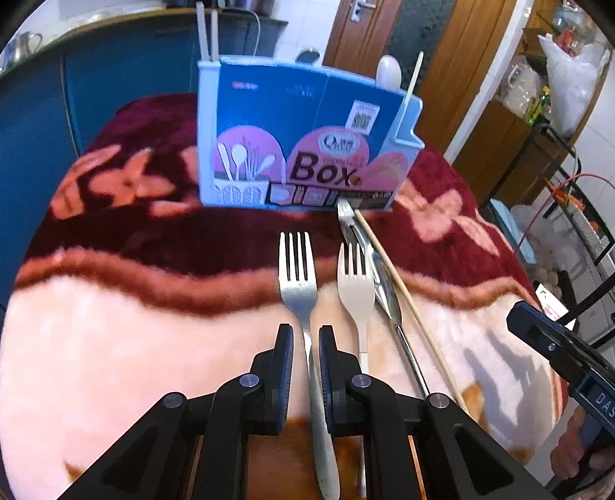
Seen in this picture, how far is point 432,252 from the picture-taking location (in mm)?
218

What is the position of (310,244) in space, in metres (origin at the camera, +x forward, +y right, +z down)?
(0.188, 0.003, -0.004)

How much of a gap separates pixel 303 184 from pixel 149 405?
18.5 centimetres

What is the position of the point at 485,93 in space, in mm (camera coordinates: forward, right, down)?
(942, 999, -911)

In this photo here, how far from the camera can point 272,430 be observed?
0.202ft

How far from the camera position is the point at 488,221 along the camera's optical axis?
0.492 m

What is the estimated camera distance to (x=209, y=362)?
12.1 centimetres

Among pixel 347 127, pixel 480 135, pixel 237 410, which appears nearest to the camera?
pixel 237 410

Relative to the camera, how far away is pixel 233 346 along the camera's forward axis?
5.11 inches

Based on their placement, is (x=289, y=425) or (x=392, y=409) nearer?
(x=392, y=409)

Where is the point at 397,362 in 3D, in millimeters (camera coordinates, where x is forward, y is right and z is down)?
(143, 58, 72)

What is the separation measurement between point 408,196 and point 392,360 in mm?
222

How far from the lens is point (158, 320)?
0.126m

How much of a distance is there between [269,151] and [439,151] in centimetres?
153.0

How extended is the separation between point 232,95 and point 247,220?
3.74 inches

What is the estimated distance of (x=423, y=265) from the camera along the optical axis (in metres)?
0.204

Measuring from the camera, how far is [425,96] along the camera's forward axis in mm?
1120

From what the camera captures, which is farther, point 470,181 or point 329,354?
point 470,181

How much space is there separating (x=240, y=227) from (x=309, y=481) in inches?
6.85

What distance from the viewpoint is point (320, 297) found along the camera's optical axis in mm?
162

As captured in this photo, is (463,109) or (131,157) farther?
(463,109)

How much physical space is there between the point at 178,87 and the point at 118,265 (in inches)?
30.87

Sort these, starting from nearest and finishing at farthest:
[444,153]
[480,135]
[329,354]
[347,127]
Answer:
[329,354], [347,127], [480,135], [444,153]
